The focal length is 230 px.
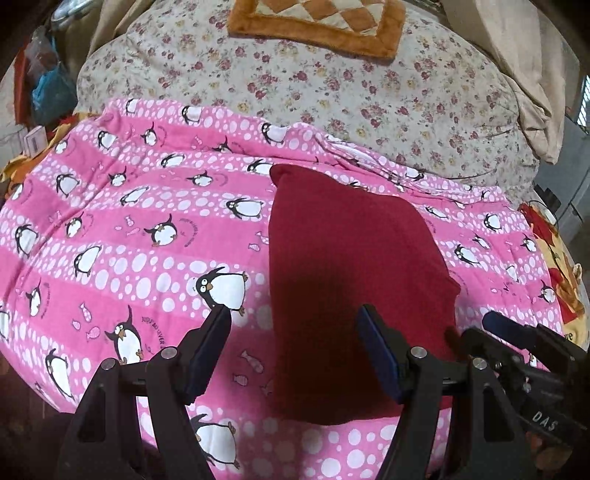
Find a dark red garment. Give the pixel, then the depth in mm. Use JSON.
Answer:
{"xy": [346, 266], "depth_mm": 175}

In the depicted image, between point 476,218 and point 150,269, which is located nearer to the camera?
point 150,269

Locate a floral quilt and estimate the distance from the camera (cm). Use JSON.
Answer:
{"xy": [350, 92], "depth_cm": 41.4}

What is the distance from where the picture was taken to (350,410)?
0.401ft

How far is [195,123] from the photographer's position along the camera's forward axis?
0.39 metres

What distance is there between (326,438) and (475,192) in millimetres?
619

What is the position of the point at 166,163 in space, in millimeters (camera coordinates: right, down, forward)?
(-263, -174, 389)

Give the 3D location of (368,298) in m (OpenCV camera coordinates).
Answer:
(0.056, 0.039, 0.163)

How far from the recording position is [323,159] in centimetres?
42.6

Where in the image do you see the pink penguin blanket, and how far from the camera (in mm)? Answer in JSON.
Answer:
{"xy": [140, 229], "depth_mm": 243}

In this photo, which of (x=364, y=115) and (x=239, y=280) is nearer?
(x=239, y=280)

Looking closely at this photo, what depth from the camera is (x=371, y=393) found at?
0.414ft

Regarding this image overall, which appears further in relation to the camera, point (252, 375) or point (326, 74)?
point (326, 74)

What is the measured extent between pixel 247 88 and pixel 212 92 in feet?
0.27

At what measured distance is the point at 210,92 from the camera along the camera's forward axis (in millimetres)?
397

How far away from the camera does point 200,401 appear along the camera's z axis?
143 millimetres

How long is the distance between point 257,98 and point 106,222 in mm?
372

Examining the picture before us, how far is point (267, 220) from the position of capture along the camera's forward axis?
292mm

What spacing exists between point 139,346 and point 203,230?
15.4 centimetres

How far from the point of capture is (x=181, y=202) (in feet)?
0.95

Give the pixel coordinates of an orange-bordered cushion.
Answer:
(316, 22)
